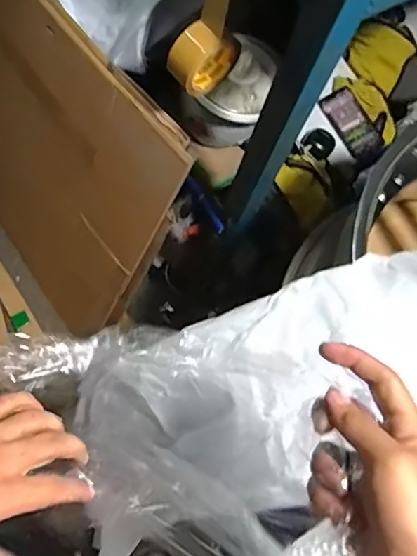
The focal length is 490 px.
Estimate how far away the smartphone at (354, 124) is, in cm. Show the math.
Edges: (332, 92), (374, 156)
True span parallel to the image plane ≈ 17.4 cm
Span in pixels = sqrt((374 - 332)^2 + (156 - 92)^2) = 77 px
Distance from the camera = focal length * true span / span in pixels = 490 * 17.4 / 77 = 110.7 cm
